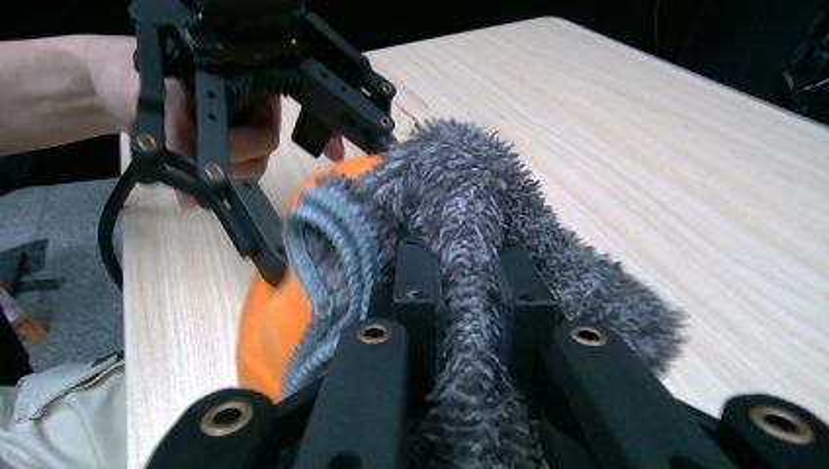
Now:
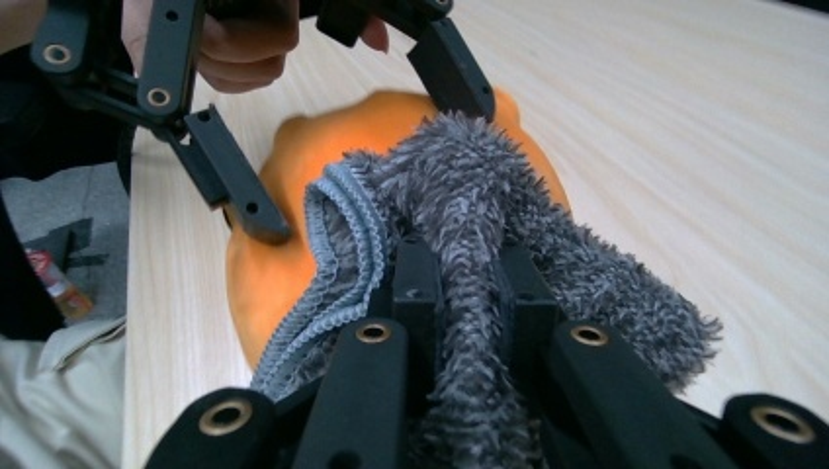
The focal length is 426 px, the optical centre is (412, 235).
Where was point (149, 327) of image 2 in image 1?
[149, 384]
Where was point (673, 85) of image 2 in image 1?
[623, 154]
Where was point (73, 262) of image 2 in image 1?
[24, 286]
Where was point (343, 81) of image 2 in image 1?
hidden
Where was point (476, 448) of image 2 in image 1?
moved
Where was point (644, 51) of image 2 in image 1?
[598, 119]
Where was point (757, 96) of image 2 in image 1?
[691, 169]
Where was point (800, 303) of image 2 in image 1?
[720, 363]
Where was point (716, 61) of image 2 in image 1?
[659, 133]
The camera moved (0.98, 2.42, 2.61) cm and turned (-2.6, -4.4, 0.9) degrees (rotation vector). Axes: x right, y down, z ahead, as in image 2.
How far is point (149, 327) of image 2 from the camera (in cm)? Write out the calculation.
In image 1: (149, 384)
Lens distortion: small
Corrected for the turn = (149, 384) rotated by (2.6, 4.4, -0.9) degrees = (198, 361)
Disparity in x = 198 - 149 = 49 px
Pixels from centre = 198 - 412 = -214 px
Depth = (focal length * move right - pixels from centre * move ahead) / disparity = (426 * 0.98 - (-214) * 2.61) / 49 = (417.48 - (-558.54)) / 49 = 976.02 / 49 = 19.9 cm
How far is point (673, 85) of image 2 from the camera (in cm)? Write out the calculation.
In image 1: (623, 154)
Lens distortion: small
Corrected for the turn = (623, 154) rotated by (2.6, 4.4, -0.9) degrees = (666, 126)
Disparity in y = 126 - 85 = 41 px
Pixels from centre = 126 - 235 = -109 px
Depth = (focal length * move down - pixels from centre * move ahead) / disparity = (426 * 2.42 - (-109) * 2.61) / 41 = (1030.92 - (-284.49)) / 41 = 1315.41 / 41 = 32.1 cm
